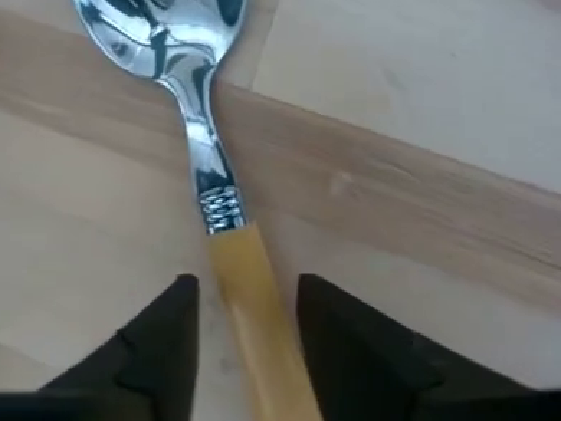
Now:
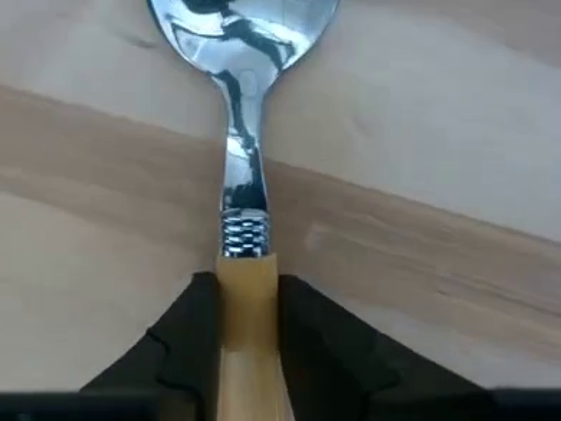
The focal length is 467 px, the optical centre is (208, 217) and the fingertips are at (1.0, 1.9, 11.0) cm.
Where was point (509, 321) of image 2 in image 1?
[533, 276]
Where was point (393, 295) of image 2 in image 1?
[416, 245]
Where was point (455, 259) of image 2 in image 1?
[477, 213]
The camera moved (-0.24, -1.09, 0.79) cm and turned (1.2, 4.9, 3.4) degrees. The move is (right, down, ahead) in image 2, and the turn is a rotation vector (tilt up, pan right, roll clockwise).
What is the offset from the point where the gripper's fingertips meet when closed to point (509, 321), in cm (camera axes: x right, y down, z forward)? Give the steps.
Same point in image 1: (533, 276)
Lens distortion: small
Without the rotation = (533, 276) rotated by (-1.2, -4.9, -3.4) degrees = (481, 265)
Disparity in y = 265 − 321 = -56 px
Pixels from centre = 265 − 217 = 48 px
Depth = (focal length × move down − pixels from centre × move ahead) ÷ disparity = (467 × (-1.09) − 48 × 0.79) ÷ (-56) = (-509.03 − 37.92) ÷ (-56) = -546.95 ÷ (-56) = 9.8 cm
Right of the camera = (x − centre x) × depth ÷ focal length = (509 − 208) × 9.8 ÷ 467 = 6.3 cm
Down from the camera = (y − centre y) × depth ÷ focal length = (321 − 217) × 9.8 ÷ 467 = 2.2 cm
From the fingertips = (right, down, depth) − fingertips = (6.3, 2.2, 9.8) − (1.0, 1.9, 11.0) = (5.3, 0.3, -1.2) cm
Would closing now pinch that exact spot? no
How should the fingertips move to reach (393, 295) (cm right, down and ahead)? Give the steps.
Same point in image 1: (416, 245)
Lens distortion: small
Without the rotation = (416, 245) rotated by (-1.2, -4.9, -3.4) degrees = (372, 243)
Disparity in y = 243 − 295 = -52 px
Pixels from centre = 243 − 217 = 26 px
Depth = (focal length × move down − pixels from centre × move ahead) ÷ disparity = (467 × (-1.09) − 26 × 0.79) ÷ (-52) = (-509.03 − 20.54) ÷ (-52) = -529.57 ÷ (-52) = 10.2 cm
Right of the camera = (x − centre x) × depth ÷ focal length = (393 − 208) × 10.2 ÷ 467 = 4.0 cm
Down from the camera = (y − centre y) × depth ÷ focal length = (295 − 217) × 10.2 ÷ 467 = 1.7 cm
From the fingertips = (right, down, depth) − fingertips = (4.0, 1.7, 10.2) − (1.0, 1.9, 11.0) = (3.0, -0.2, -0.8) cm
Would closing now pinch that exact spot? maybe
